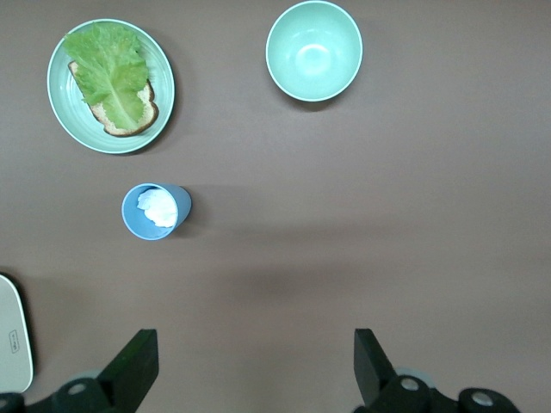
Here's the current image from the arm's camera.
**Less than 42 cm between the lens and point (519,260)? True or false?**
false

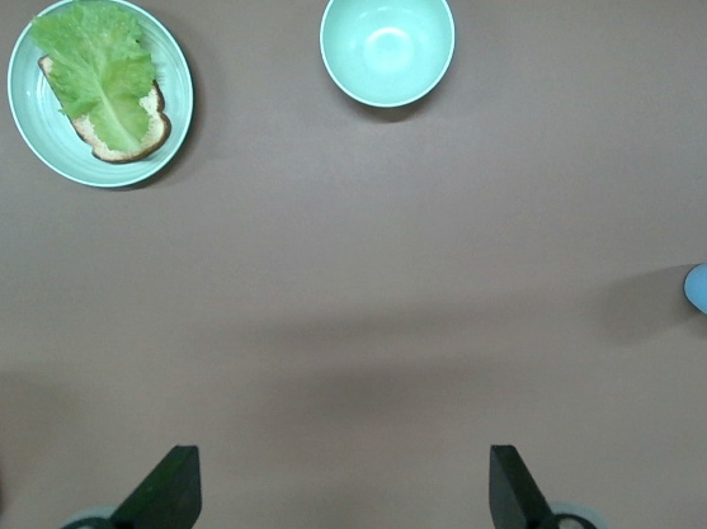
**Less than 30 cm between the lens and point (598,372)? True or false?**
false

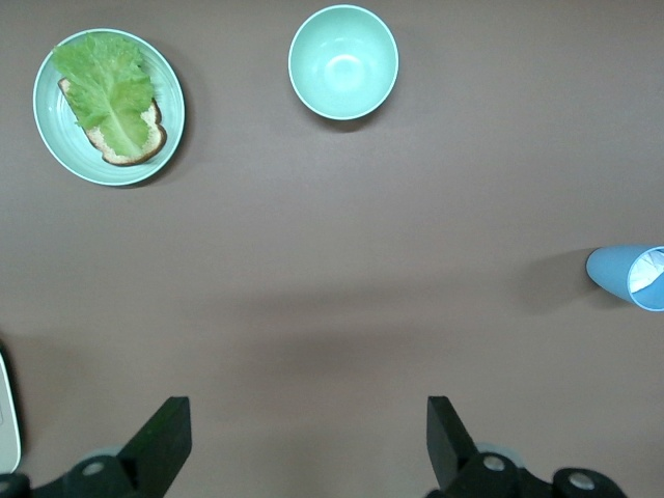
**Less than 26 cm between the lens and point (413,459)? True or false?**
false

